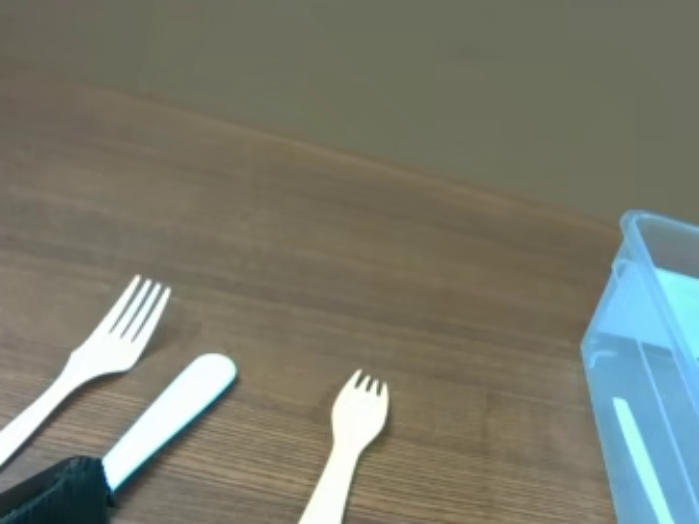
[request] The spot at column 265, row 98 is how far from the camera? (Unit: centimeters) No need to be exact.
[reply] 61
[request] Length of the straight line joining the spot at column 492, row 346 and the spot at column 265, row 98? (Unit: centimeters) No need to be exact.
[reply] 32
[request] Could you check which is nearer to the camera, the spot at column 460, row 498 or the spot at column 654, row 154?
[reply] spot at column 460, row 498
[request] Tell me the distance between the spot at column 494, row 50 and the spot at column 242, row 96. (Unit: centimeters) No need to be exact.
[reply] 22
[request] With the spot at column 492, row 346 as zero, what's the depth of the spot at column 494, row 50? (Unit: centimeters) No need to be exact.
[reply] 14
[request] Estimate the distance from the camera to the spot at column 217, row 77. (Unit: centimeters) No need to be exact.
[reply] 61
[request] So how far away from us is the spot at column 242, row 96 in this picture? (Unit: centimeters) No need to be exact.
[reply] 61
[request] I need the actual distance from the spot at column 460, row 498 to the spot at column 654, row 154, not the on-screen one. (Unit: centimeters) No need to be exact.
[reply] 41
